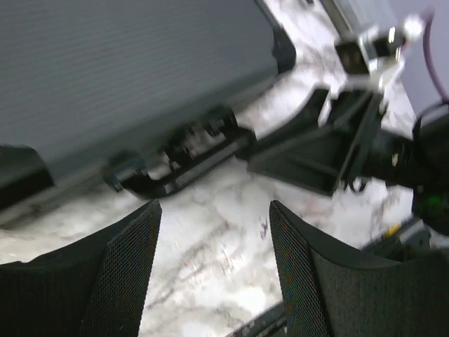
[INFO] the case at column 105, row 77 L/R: left
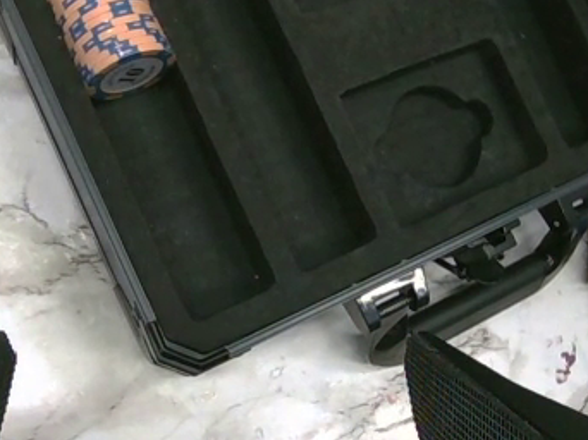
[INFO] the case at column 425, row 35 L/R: right
